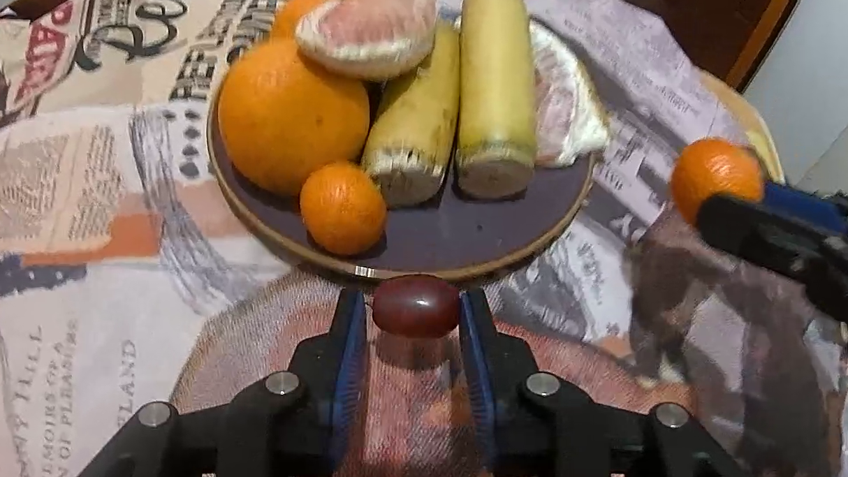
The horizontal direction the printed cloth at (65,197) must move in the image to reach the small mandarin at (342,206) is right.
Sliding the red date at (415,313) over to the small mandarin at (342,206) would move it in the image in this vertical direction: up.
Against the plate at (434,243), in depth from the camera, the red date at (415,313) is closer.
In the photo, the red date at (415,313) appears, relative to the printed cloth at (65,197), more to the right.
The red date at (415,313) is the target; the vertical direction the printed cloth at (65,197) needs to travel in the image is down.
